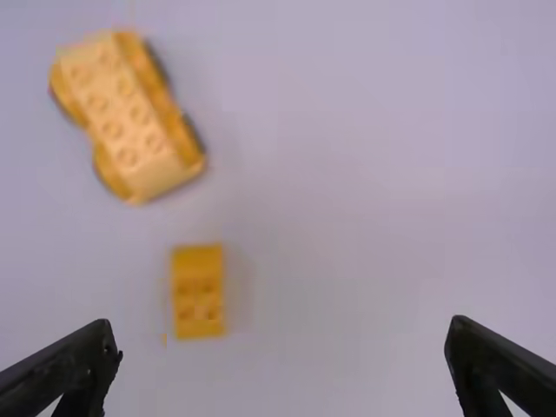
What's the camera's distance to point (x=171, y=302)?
Seen from the camera, point (x=171, y=302) lies at a depth of 0.227 m.
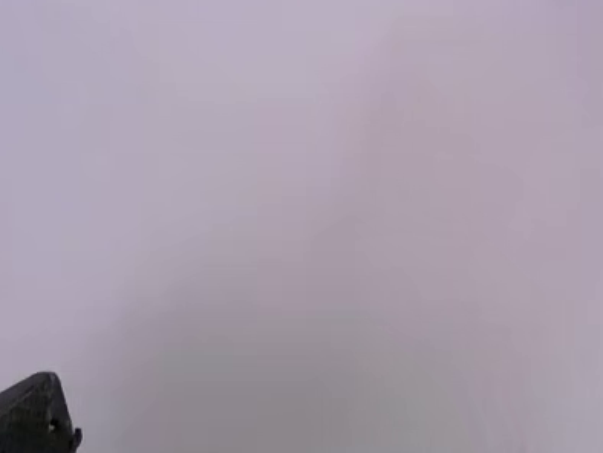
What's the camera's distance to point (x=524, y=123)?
Seen from the camera, point (x=524, y=123) lies at a depth of 0.244 m.
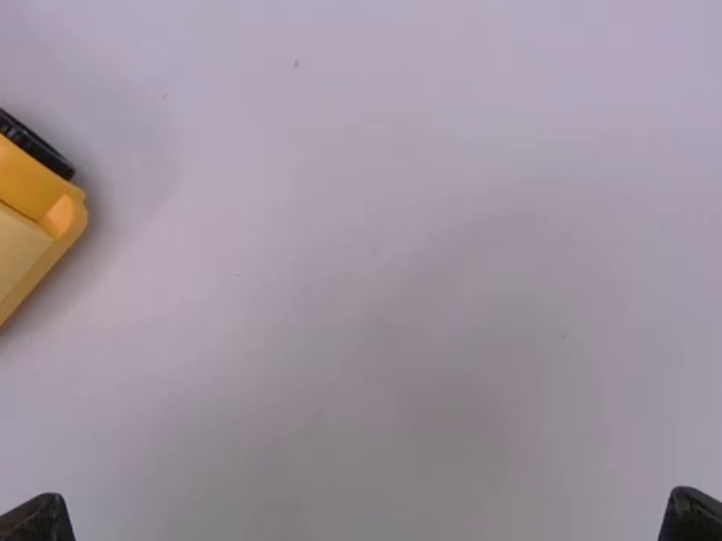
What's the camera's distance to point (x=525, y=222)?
Seen from the camera, point (x=525, y=222) lies at a depth of 0.171 m.
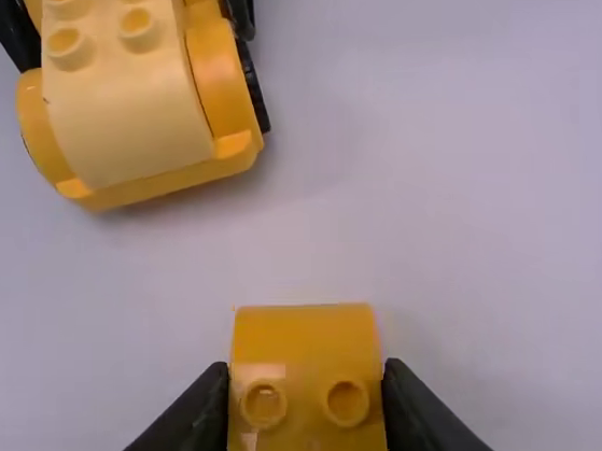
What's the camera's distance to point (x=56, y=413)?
Seen from the camera, point (x=56, y=413) lies at a depth of 0.105 m.
